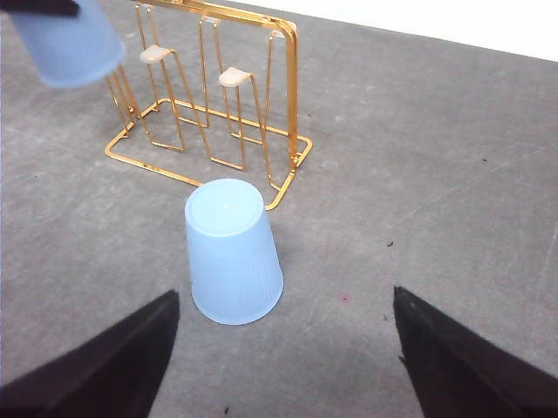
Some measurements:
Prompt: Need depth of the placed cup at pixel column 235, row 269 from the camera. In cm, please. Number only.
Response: 28.7

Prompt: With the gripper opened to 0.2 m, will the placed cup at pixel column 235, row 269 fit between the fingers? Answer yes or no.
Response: yes

